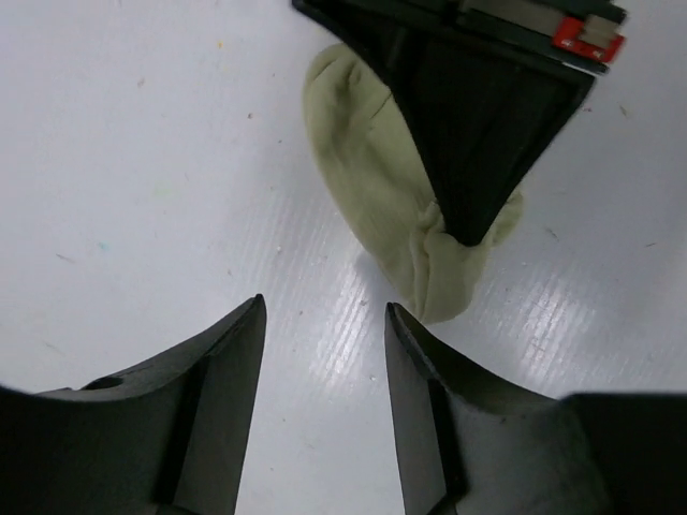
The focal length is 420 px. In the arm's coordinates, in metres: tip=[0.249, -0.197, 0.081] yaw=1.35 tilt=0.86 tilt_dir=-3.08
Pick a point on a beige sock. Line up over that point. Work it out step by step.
Beige sock: at (368, 160)
Where the gripper would land: (374, 285)
Offset right in the image ≈ 0.001 m
Offset up in the image ≈ 0.061 m
Image right, in the arm's axes = (cos(yaw), sin(yaw)) = (cos(1.35), sin(1.35)) = (0.219, 0.976)
Image up, in the arm's axes = (-sin(yaw), cos(yaw)) = (-0.976, 0.219)
Move = offset right × image right + offset up × image up = 0.001 × (0.219, 0.976) + 0.061 × (-0.976, 0.219) = (-0.059, 0.014) m
Target = tip + move = (0.249, -0.197) + (-0.059, 0.014) = (0.190, -0.183) m
Distance to move = √((-0.059)² + 0.014²) = 0.061 m
Lined up before moving (within 0.02 m)? 0.061 ≥ 0.02, so no
